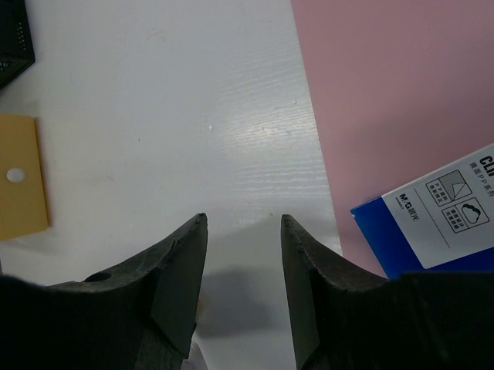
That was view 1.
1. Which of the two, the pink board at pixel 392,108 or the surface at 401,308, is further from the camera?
The pink board at pixel 392,108
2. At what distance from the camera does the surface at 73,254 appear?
Approx. 457 millimetres
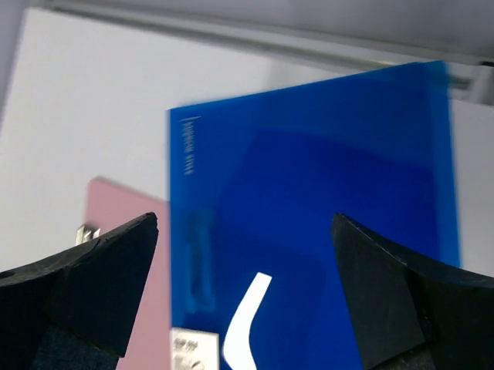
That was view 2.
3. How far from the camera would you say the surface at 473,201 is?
Approx. 202 millimetres
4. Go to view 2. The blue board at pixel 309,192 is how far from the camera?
Approx. 247 millimetres
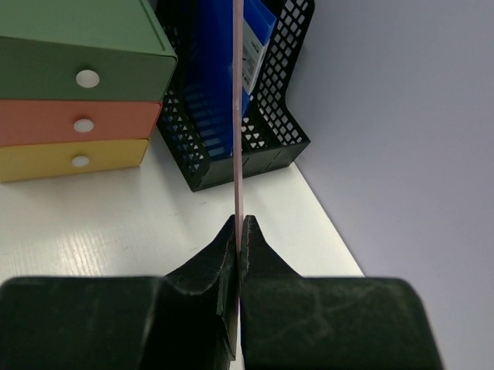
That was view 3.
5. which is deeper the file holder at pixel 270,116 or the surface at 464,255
The file holder at pixel 270,116
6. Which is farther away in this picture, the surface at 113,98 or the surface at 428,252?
The surface at 428,252
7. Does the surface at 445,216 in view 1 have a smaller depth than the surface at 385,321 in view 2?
No
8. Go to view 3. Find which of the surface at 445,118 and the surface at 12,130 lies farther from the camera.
The surface at 445,118
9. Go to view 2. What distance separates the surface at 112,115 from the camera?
Approx. 352 millimetres
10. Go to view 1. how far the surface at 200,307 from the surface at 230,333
Approx. 43 millimetres
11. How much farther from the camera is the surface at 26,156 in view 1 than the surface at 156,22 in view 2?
121 millimetres
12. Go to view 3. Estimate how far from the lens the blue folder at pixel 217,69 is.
Approx. 449 millimetres
